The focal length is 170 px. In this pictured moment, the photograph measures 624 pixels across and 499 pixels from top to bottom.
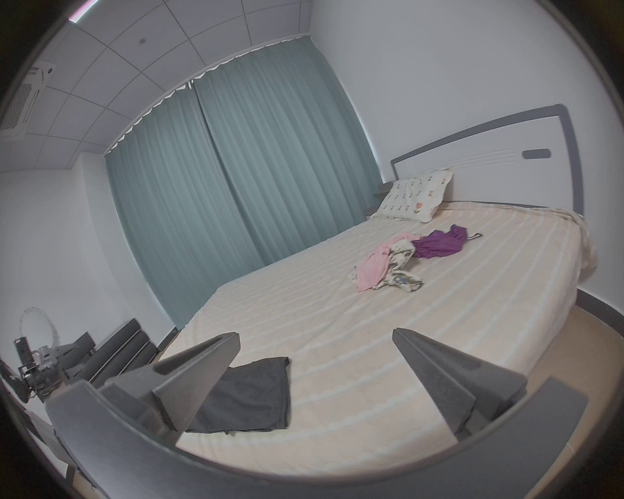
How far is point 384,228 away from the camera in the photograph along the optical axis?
1.115 metres

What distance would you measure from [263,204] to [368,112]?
1.454 m

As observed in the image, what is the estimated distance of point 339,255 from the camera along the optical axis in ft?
3.361

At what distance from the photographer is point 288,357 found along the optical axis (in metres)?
0.433

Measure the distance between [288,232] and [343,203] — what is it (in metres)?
0.683

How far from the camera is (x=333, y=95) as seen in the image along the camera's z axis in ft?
4.873

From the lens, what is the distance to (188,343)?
0.680m

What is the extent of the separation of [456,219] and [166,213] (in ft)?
8.793

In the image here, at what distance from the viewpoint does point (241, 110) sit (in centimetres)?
143.6

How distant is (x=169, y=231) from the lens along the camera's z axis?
1663 millimetres

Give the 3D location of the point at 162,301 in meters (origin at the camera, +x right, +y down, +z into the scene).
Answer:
(-2.104, 0.724, 1.833)

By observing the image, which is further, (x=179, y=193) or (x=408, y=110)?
(x=179, y=193)

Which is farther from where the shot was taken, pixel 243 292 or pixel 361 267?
pixel 243 292

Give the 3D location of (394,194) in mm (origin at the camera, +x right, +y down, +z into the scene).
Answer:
(728, -491, 1347)

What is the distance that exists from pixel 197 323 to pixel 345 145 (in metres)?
2.090

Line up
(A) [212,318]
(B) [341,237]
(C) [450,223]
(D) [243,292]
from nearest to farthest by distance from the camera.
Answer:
(C) [450,223], (A) [212,318], (D) [243,292], (B) [341,237]

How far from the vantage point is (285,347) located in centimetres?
48.1

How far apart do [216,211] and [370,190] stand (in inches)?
68.90

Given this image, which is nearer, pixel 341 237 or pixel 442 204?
pixel 442 204

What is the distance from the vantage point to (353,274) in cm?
70.7

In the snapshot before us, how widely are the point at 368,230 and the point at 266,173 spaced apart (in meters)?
1.176

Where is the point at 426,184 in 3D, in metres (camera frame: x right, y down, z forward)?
(0.782, -0.444, 0.964)

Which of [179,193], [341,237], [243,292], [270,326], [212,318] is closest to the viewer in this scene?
[270,326]
